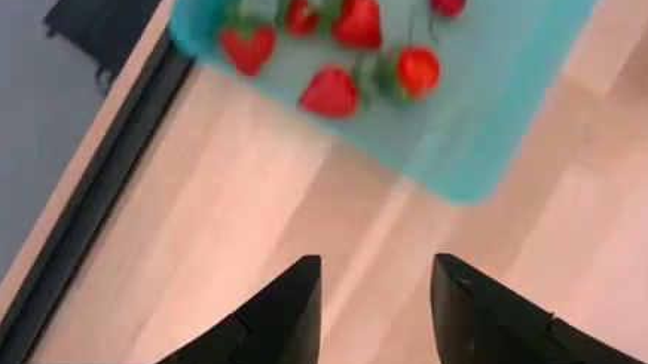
Which has the larger depth value, pixel (574, 130) or pixel (6, 94)? Tell me briefly. It's pixel (6, 94).
Which has the larger depth value, pixel (57, 95) or pixel (424, 245)? Tell me briefly. It's pixel (57, 95).
What's the z-distance of pixel (165, 88) from the camera, in inches? Tell me briefly. Approximately 11.5 in.
How far apart, point to point, are pixel (574, 130) and the tray at (523, 55), in inches? Tell me briefly. Estimated: 2.3 in.
Give me the range from the camera to the tray at (523, 55). In inches, please. Tell me briefly. It's about 12.3 in away.
